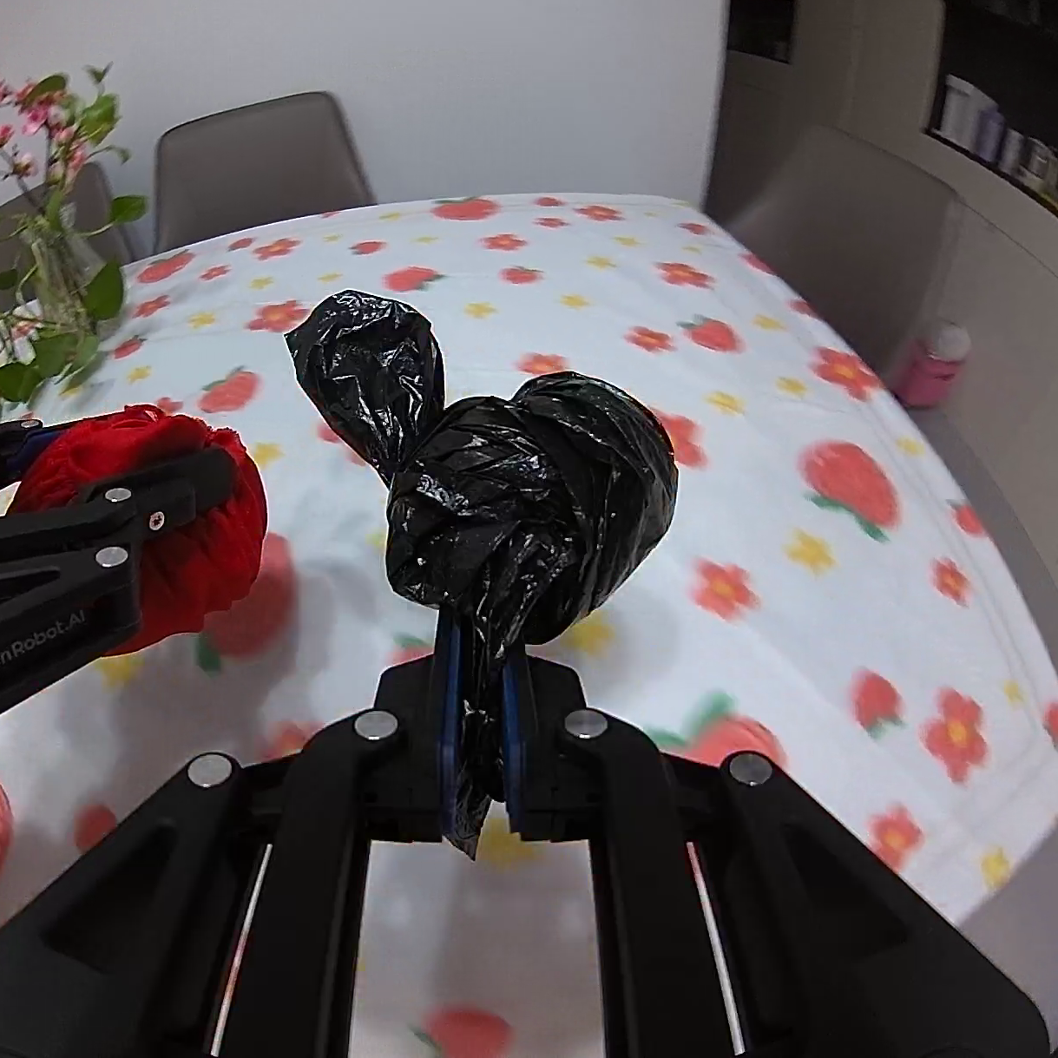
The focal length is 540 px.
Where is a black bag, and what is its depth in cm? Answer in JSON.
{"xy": [527, 503], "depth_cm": 10.2}
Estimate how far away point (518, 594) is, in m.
0.098
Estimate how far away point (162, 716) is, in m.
0.205
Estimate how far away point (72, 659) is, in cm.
7.2
